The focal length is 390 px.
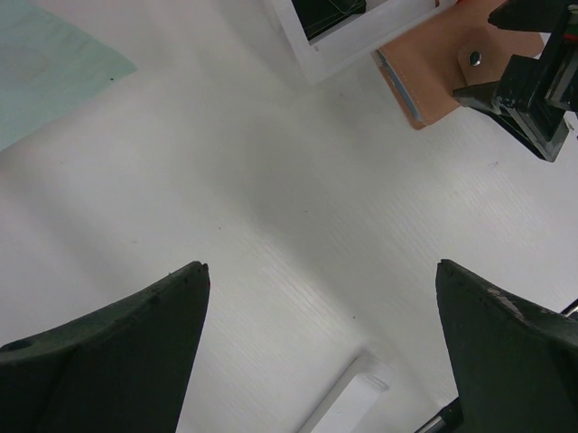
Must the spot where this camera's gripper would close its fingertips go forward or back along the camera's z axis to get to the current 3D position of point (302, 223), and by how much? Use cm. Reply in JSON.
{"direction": "forward", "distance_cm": 17.3}

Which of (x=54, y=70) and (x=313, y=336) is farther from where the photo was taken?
(x=313, y=336)

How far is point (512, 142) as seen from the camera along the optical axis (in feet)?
0.996

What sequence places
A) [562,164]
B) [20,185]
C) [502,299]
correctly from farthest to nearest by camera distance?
[20,185], [562,164], [502,299]

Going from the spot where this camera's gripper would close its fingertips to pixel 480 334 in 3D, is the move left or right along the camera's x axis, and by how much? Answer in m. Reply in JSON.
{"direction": "right", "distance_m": 0.039}

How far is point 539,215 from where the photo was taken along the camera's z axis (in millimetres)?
310

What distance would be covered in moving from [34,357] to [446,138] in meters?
0.305

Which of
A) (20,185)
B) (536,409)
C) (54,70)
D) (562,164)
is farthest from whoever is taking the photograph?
(20,185)

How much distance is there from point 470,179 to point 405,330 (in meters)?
0.140

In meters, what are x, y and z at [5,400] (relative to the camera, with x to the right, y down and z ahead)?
(-0.040, 0.026, 0.058)

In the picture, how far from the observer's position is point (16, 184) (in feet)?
1.081

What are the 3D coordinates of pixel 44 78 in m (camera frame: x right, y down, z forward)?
(-0.124, -0.070, 0.211)

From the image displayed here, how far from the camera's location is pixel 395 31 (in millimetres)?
264

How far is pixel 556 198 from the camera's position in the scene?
308 millimetres

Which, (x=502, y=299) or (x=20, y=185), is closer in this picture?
(x=502, y=299)

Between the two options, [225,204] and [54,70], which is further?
[225,204]

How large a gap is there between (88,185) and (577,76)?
0.331 m

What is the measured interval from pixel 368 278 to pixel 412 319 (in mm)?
55

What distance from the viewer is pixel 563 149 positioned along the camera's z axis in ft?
0.990

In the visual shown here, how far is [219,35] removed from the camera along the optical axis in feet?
1.000

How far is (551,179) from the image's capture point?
306 millimetres

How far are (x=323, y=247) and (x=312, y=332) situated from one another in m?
0.075

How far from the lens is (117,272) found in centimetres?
33.6

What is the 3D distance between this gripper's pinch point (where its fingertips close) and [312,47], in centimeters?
17.0

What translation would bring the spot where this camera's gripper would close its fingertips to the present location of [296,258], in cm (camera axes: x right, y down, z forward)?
(-0.5, 1.6, 17.8)

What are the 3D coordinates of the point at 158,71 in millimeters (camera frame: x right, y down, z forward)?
(-100, -112, 311)

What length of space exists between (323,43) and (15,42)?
167mm
